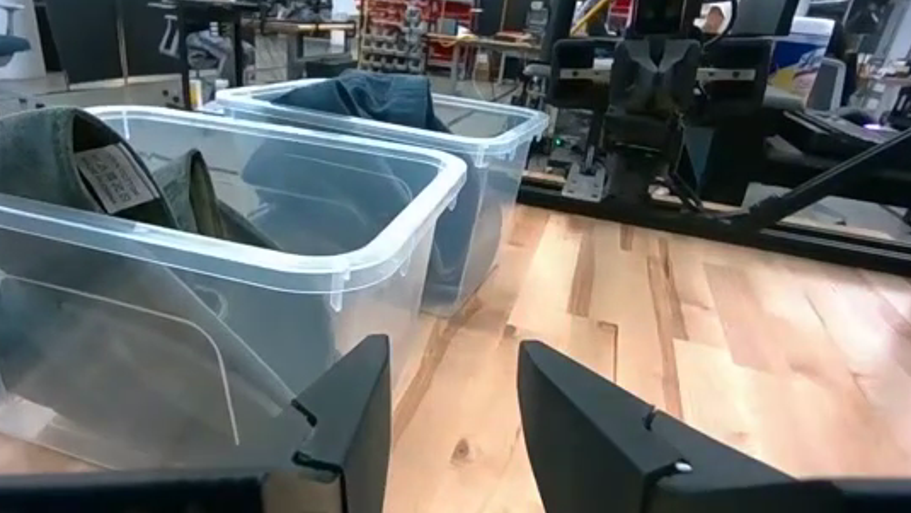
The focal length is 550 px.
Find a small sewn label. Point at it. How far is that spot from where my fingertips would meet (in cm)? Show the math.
Where the fingertips would meet: at (462, 362), depth ≈ 11.0 cm
Small sewn label: at (109, 169), depth ≈ 23.5 cm
Forward = object depth - fingertip depth = 23.5 - 11.0 = 12.5 cm
Right of the fingertips ≈ -14.0 cm
Down from the fingertips ≈ -6.1 cm
Straight-line distance = √(forward² + right² + down²) = √(12.5² + (-14.0)² + (-6.1)²) = 19.7 cm
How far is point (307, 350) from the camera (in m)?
0.224
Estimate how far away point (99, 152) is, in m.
0.232
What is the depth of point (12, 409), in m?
0.278
